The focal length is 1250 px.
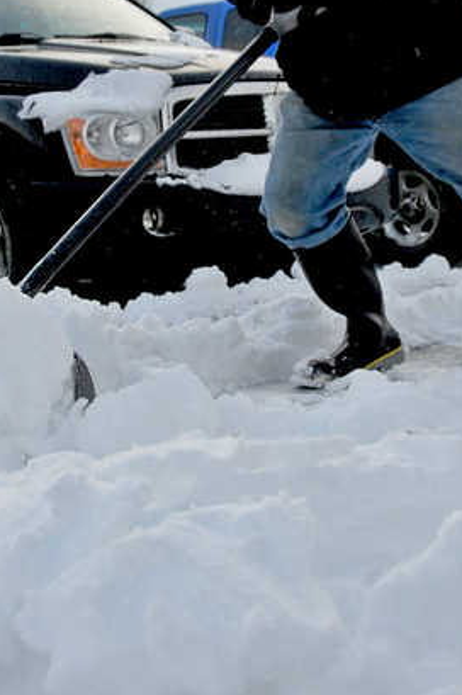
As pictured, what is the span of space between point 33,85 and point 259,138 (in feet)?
2.94

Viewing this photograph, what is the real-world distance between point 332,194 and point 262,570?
7.71ft

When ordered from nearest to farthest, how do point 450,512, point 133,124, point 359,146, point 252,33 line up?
point 450,512, point 359,146, point 133,124, point 252,33

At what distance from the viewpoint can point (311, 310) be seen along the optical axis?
4524mm

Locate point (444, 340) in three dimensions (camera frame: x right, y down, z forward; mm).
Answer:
(743, -26, 4382)

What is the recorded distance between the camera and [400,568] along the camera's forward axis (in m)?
1.55

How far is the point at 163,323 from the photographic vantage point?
441cm

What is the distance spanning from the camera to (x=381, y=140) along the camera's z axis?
19.1ft

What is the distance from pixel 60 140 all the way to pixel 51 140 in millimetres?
31

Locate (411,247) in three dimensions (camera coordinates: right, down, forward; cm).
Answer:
(95, -53, 656)

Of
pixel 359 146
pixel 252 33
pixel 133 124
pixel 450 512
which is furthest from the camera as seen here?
pixel 252 33

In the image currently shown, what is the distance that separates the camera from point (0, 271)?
14.7 ft

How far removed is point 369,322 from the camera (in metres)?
3.90

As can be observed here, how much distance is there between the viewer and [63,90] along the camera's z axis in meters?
4.57

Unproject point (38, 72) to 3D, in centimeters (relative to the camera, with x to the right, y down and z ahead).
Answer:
(-74, -104, 465)

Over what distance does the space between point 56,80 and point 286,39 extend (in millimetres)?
1403

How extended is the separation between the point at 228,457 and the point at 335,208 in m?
2.08

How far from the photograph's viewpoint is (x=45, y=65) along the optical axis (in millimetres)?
4651

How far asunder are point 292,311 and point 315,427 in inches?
78.7

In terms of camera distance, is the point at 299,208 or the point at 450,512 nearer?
the point at 450,512

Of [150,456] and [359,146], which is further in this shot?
[359,146]

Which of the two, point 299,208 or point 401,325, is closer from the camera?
point 299,208

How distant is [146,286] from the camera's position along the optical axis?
176 inches
